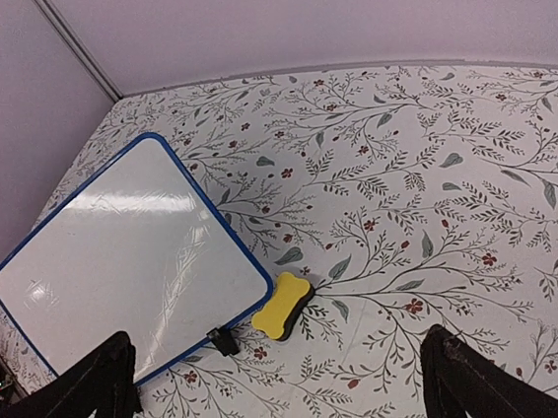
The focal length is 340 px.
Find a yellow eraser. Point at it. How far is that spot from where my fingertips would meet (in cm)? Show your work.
Where the fingertips would meet: at (278, 351), depth ≈ 9.3 cm
Yellow eraser: at (275, 319), depth ≈ 31.5 cm
Ahead = object depth - fingertip depth = 31.5 - 9.3 = 22.2 cm
Right of the fingertips ≈ 0.0 cm
Down from the fingertips ≈ 8.6 cm
Straight-line distance = √(ahead² + right² + down²) = √(22.2² + 0.0² + 8.6²) = 23.8 cm
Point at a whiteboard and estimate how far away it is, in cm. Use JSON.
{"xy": [137, 255], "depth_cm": 31.5}
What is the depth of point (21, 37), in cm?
62.7
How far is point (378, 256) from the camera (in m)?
0.337
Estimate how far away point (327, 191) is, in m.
0.413
